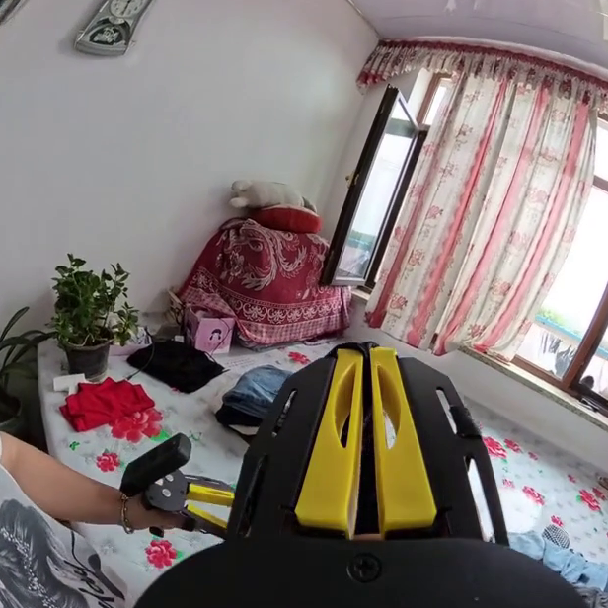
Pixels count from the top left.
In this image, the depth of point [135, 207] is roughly 1.4 m.
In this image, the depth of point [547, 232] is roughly 1.4 m.
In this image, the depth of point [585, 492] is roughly 0.8 m.
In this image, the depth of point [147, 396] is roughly 1.0 m.
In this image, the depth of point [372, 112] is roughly 2.1 m.
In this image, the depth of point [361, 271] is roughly 2.3 m.
